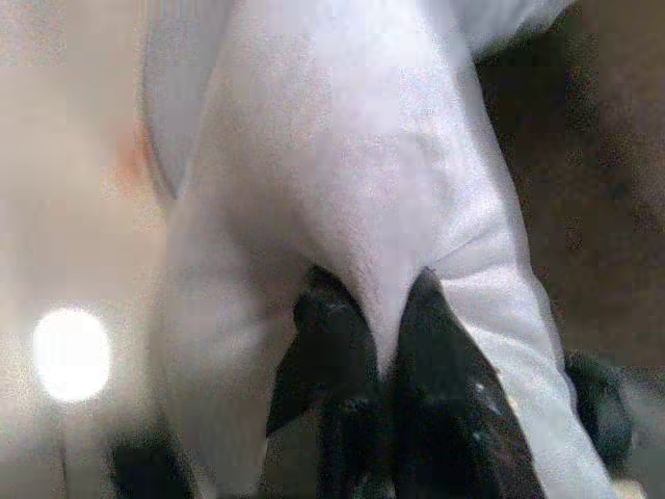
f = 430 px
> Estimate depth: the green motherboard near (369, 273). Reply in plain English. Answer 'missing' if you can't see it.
missing
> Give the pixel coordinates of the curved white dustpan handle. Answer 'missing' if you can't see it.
missing
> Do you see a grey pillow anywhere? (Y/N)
Y
